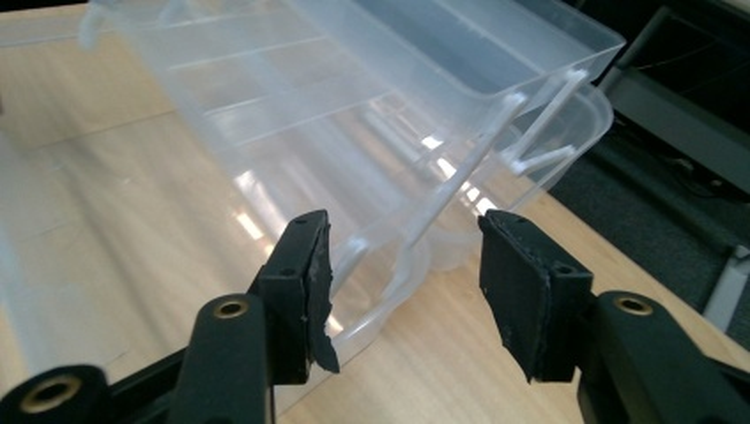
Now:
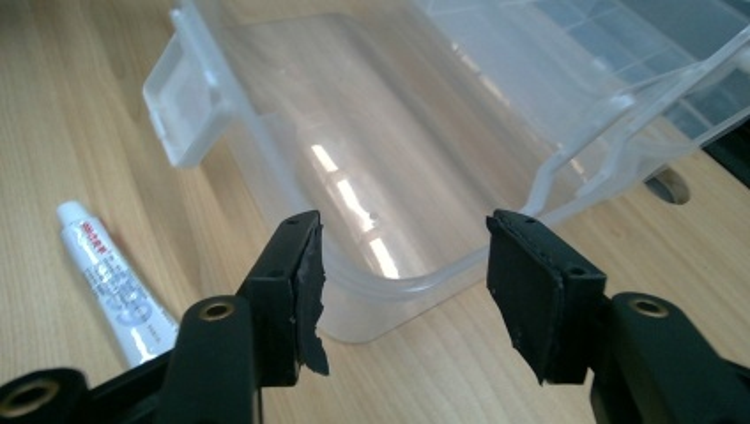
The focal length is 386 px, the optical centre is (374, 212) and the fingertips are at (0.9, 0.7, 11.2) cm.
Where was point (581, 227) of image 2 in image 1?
[433, 294]
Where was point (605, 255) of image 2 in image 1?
[458, 320]
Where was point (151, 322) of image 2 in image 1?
out of view
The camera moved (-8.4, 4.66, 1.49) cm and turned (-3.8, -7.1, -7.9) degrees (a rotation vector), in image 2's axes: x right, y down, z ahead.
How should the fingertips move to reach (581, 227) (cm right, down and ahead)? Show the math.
Same point in image 1: (433, 294)
Lens distortion: small
With the camera's turn undone = (433, 294) rotated by (3.8, 7.1, 7.9) degrees = (472, 280)
Parallax in x = 472 - 581 = -109 px
Pixels from centre = 472 - 374 = 98 px
Depth = (focal length * move right - pixels from centre * move ahead) / parallax = (386 * (-8.4) - 98 * 1.49) / (-109) = (-3242.4 - 146.02) / (-109) = -3388.42 / (-109) = 31.1 cm
Right of the camera = (x - centre x) * depth / focal length = (581 - 374) * 31.1 / 386 = 16.7 cm
Down from the camera = (y - centre y) * depth / focal length = (227 - 212) * 31.1 / 386 = 1.2 cm
Offset = (right, down, depth) - fingertips = (16.7, 1.2, 31.1) - (0.9, 0.7, 11.2) = (15.8, 0.5, 19.9) cm
Between the fingers? no
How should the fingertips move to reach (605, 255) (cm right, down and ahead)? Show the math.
Same point in image 1: (458, 320)
Lens distortion: small
With the camera's turn undone = (458, 320) rotated by (3.8, 7.1, 7.9) degrees = (493, 310)
Parallax in x = 493 - 605 = -112 px
Pixels from centre = 493 - 374 = 119 px
Depth = (focal length * move right - pixels from centre * move ahead) / parallax = (386 * (-8.4) - 119 * 1.49) / (-112) = (-3242.4 - 177.31) / (-112) = -3419.71 / (-112) = 30.5 cm
Right of the camera ~ 18.5 cm
Down from the camera ~ 3.4 cm
Offset = (right, down, depth) - fingertips = (18.5, 3.4, 30.5) - (0.9, 0.7, 11.2) = (17.6, 2.7, 19.3) cm
Between the fingers? no
